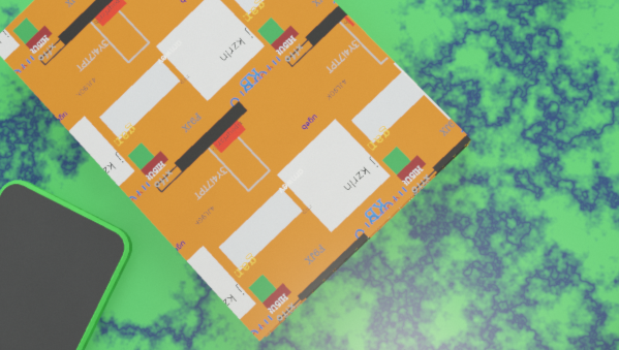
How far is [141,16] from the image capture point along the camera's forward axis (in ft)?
1.492

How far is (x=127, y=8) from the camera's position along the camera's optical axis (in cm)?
45.6

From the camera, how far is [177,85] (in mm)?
450

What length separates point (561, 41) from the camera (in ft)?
1.475

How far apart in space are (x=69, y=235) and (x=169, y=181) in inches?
2.46

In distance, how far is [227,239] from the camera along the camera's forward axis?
1.445 feet

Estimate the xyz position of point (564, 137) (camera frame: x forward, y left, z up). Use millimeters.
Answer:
(446, -125, 18)

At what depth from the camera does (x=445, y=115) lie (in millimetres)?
434

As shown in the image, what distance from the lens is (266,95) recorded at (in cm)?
44.4

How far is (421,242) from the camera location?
17.71 inches

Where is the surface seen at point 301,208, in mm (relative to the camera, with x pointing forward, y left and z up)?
(437, 4, -16)

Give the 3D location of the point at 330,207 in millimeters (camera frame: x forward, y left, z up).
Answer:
(436, -10, -15)

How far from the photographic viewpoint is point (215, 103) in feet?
1.465

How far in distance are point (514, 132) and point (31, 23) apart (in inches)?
9.77
